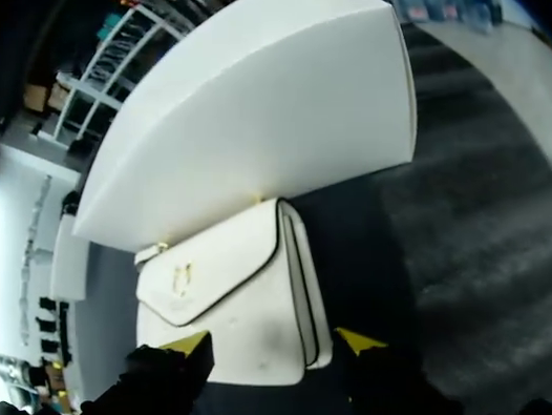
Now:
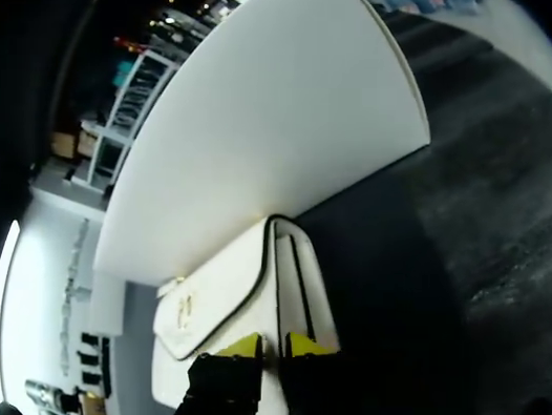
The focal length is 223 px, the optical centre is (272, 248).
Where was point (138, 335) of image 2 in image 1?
[103, 300]
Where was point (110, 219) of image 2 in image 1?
[105, 186]
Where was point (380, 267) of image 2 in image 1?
[353, 255]
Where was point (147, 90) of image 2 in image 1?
[129, 45]
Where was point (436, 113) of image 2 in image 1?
[421, 137]
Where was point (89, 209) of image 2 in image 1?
[53, 165]
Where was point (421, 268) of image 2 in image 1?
[386, 261]
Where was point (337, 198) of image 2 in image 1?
[322, 191]
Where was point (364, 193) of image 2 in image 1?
[347, 192]
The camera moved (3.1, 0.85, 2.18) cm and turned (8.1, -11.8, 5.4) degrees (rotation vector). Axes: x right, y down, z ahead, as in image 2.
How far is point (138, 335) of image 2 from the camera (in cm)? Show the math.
In image 1: (103, 300)
Lens distortion: too large to triangulate
Depth ≈ 47.9 cm
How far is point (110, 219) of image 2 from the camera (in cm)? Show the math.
In image 1: (105, 186)
Lens distortion: too large to triangulate
Depth ≈ 16.5 cm
